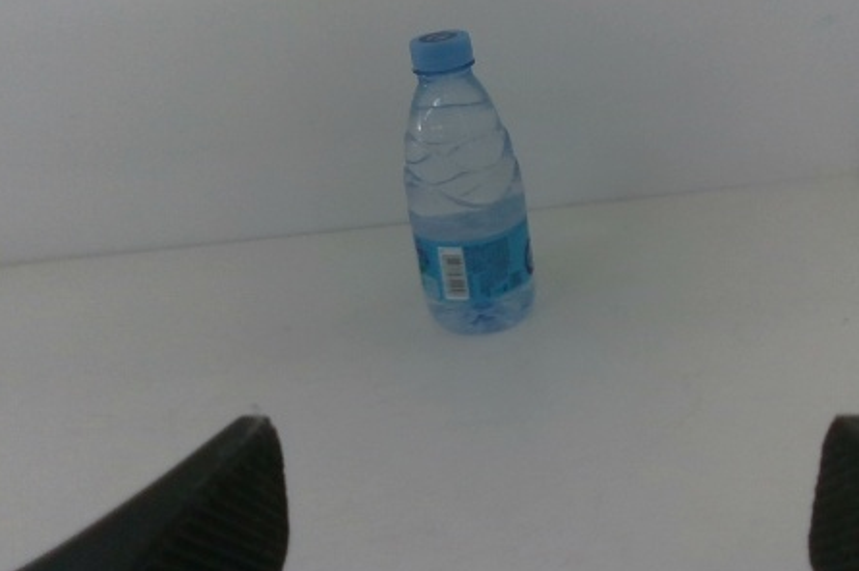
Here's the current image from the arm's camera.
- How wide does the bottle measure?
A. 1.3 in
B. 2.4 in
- B.
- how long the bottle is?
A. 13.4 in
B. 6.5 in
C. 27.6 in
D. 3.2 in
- B.
